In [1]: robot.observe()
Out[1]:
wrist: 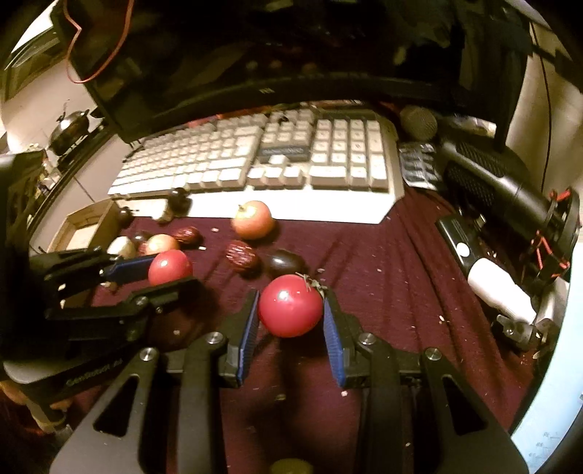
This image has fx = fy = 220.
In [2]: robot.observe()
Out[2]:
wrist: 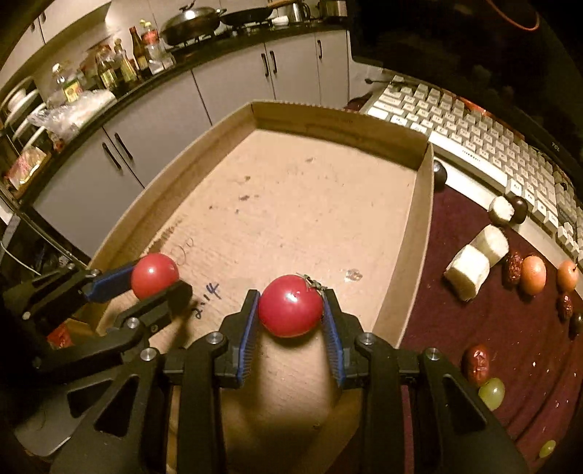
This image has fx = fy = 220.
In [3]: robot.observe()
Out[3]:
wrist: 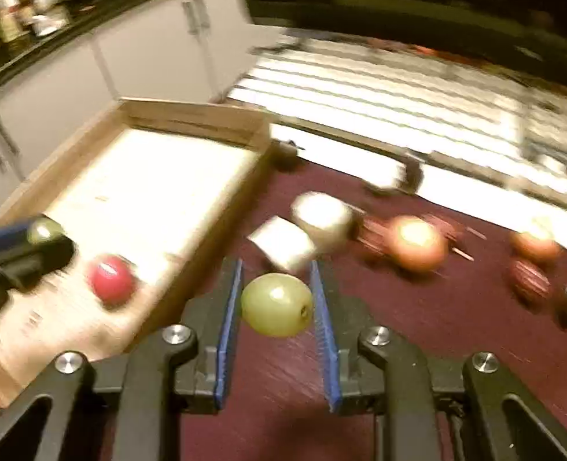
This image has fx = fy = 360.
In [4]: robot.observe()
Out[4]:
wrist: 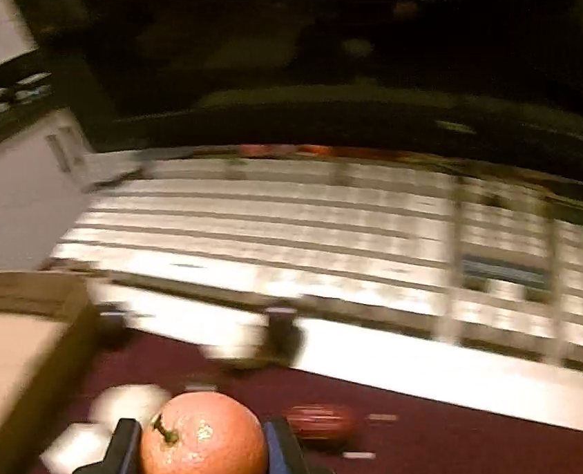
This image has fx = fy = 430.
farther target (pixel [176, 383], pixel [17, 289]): pixel [17, 289]
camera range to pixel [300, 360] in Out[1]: 13.0 centimeters
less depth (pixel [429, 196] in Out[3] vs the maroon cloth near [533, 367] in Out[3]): the maroon cloth near [533, 367] in Out[3]
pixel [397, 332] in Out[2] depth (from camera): 9.2 centimeters
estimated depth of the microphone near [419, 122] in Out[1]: 22.1 centimeters
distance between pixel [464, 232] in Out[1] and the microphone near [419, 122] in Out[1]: 16.6 centimeters
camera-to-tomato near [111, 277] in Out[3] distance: 21.7 centimeters
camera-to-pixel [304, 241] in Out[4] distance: 25.7 centimeters
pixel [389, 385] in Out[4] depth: 19.8 centimeters
